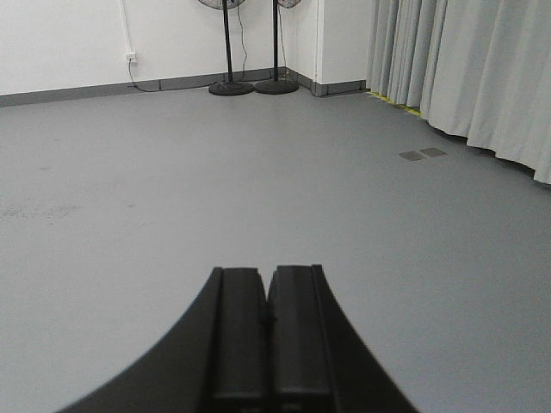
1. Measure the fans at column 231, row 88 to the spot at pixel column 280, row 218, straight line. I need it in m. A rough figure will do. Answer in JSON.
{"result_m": 2.1}
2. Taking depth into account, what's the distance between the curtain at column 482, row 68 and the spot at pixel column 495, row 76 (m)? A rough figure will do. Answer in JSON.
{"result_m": 0.2}
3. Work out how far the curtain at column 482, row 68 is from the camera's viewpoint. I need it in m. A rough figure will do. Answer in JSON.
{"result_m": 2.3}
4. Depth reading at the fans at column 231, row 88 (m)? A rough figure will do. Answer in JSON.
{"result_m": 3.6}
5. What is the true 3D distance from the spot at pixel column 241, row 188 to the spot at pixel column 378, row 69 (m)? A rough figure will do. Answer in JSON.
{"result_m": 1.9}
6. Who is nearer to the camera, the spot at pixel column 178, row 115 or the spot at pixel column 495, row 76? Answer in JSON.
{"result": "spot at pixel column 495, row 76"}
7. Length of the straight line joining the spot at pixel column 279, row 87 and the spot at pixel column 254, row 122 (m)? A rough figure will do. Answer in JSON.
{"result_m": 0.8}
